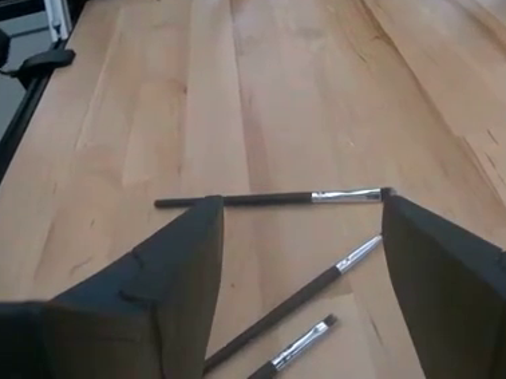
the silver ferrule located at (366,249) left/right from fingers: 0.043 m to the right
the thin dark brush handle located at (327,277) approach depth from the gripper tips: 0.090 m
the thin dark brush handle located at (327,277) L-R distance from jaws: 0.021 m to the right
